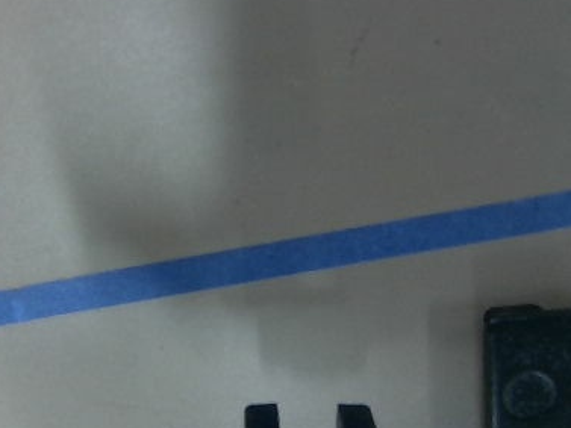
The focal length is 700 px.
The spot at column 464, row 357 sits 7.7 inches from the camera.
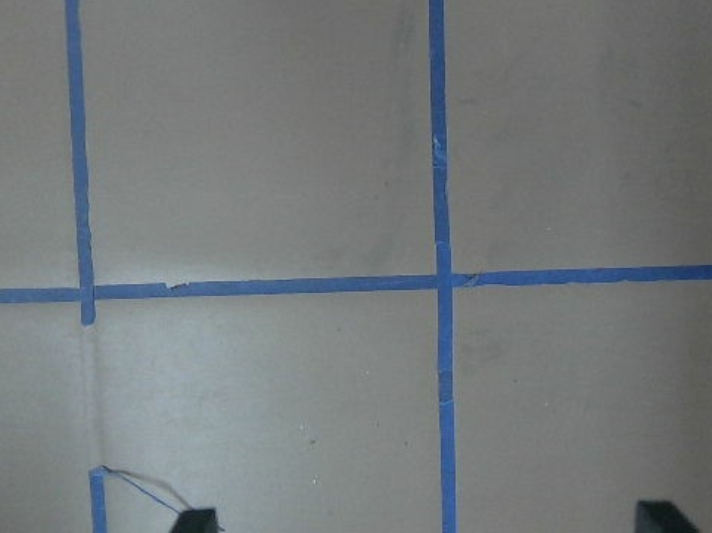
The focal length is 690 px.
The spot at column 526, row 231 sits 18.2 inches from the camera.
